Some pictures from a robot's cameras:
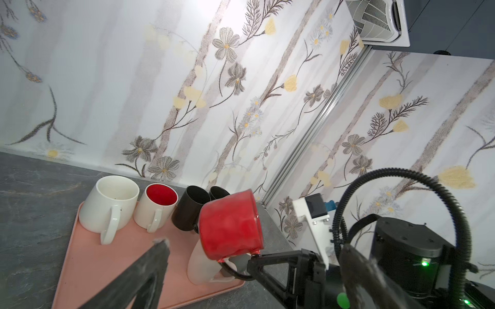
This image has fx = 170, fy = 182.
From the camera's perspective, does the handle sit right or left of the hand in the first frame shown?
left
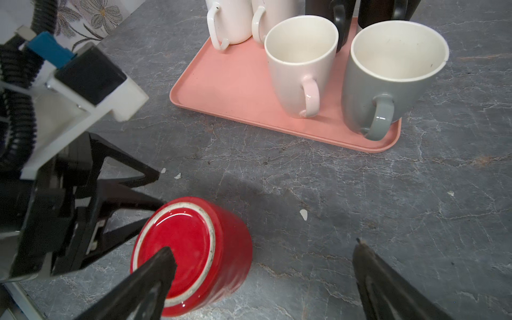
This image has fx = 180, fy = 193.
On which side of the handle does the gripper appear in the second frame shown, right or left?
left
